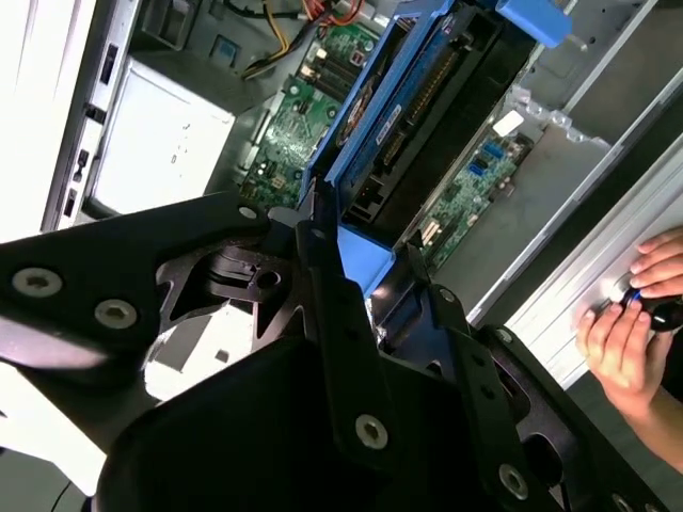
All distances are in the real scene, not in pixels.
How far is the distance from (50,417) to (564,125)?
12.44 inches

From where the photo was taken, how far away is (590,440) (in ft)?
0.300

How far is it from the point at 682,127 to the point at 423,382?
366 mm

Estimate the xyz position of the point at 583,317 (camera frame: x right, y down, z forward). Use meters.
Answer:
(0.310, 0.081, 0.533)

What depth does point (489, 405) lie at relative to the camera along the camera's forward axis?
3.25 inches

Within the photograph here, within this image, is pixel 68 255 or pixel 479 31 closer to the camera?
pixel 68 255

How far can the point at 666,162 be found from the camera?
1.462 feet

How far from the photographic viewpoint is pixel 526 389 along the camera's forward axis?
10.6 centimetres

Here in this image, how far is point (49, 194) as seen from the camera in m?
0.314

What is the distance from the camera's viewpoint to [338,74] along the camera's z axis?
0.404 meters

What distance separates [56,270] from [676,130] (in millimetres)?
418

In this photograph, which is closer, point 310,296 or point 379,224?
point 310,296

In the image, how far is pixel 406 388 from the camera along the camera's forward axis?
85 millimetres

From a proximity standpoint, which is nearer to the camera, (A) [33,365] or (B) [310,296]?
(A) [33,365]

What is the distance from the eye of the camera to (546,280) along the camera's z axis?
0.515 meters

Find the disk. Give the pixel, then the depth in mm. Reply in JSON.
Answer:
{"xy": [427, 107], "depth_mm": 127}

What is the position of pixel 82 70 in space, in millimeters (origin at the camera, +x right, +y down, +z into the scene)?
(-169, -120, 274)

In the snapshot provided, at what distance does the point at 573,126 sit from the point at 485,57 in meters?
0.206
